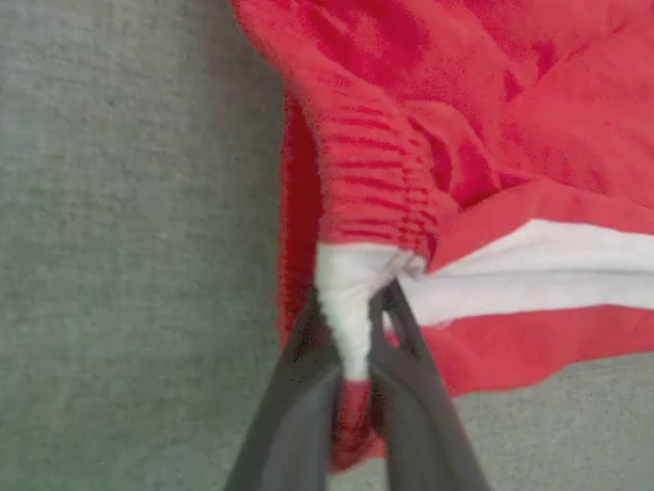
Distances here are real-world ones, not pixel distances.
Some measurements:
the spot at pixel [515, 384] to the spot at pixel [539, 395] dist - 0.02 meters
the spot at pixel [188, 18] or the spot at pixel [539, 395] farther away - the spot at pixel [539, 395]
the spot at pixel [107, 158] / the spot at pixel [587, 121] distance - 0.14 meters
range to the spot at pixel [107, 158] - 0.10 meters
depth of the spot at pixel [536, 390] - 0.16 meters
